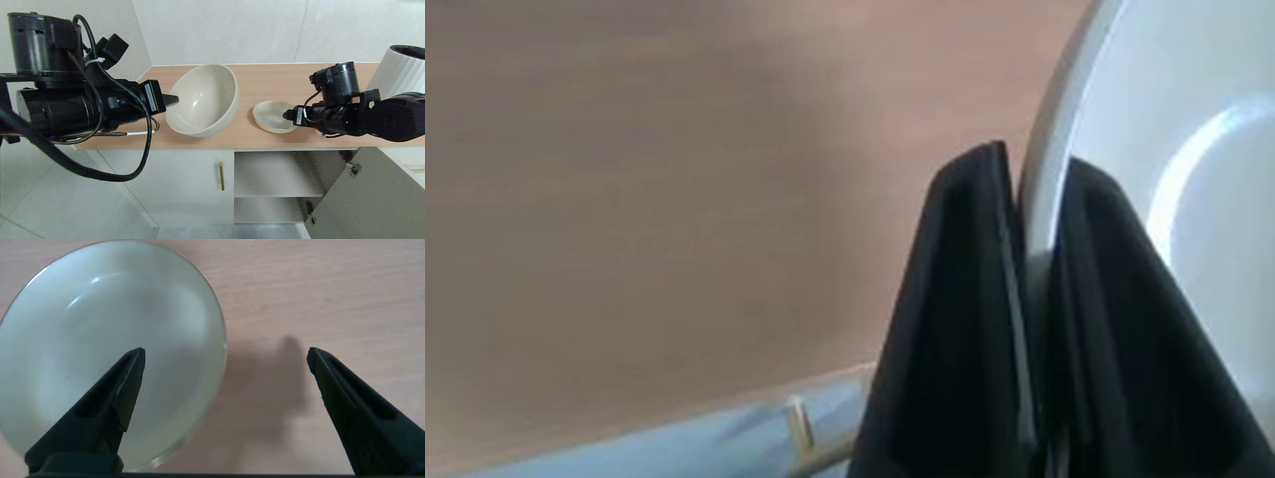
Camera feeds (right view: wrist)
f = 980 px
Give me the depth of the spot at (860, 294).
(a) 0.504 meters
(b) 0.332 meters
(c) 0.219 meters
(c)
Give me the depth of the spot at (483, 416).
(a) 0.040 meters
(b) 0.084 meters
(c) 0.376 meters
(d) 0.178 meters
(d)
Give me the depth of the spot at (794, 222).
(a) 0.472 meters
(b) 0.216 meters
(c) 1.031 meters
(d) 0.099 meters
(b)
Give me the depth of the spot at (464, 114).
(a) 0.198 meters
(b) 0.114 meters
(a)
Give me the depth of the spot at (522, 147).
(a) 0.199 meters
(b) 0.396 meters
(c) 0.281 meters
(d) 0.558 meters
(a)
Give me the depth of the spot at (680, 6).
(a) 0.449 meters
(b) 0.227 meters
(b)
